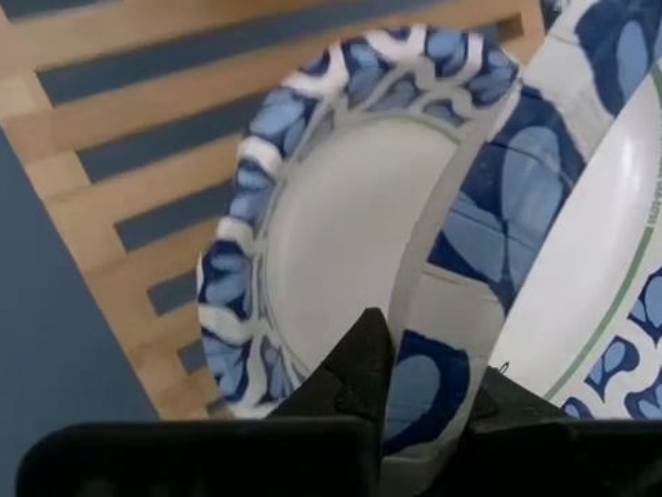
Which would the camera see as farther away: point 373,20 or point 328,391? point 373,20
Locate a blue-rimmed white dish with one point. 316,236
